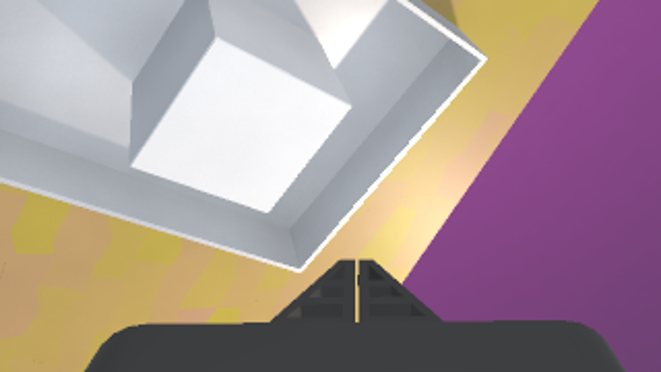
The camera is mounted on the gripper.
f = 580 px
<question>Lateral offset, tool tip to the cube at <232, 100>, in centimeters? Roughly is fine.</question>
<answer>left: 4</answer>
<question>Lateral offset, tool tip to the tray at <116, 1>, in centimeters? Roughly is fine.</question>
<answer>left: 9</answer>
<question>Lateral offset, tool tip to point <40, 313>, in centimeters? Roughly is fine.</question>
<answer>left: 17</answer>
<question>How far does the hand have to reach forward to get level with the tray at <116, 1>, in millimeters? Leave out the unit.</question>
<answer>93</answer>
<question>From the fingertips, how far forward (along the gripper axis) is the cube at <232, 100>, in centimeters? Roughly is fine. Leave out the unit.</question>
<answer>6</answer>
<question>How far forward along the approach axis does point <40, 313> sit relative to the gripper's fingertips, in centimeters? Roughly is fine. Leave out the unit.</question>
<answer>13</answer>
